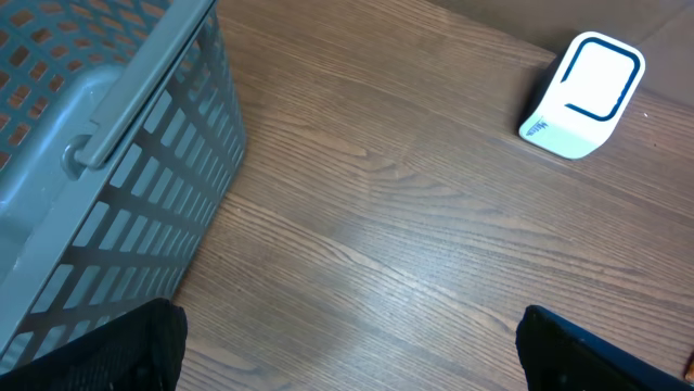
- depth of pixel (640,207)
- 45.4 cm.
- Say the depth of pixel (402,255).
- 42.5 cm.
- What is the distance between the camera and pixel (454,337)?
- 40.6 cm.
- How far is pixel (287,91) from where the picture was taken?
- 47.0 cm.
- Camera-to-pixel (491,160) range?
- 46.0 cm.
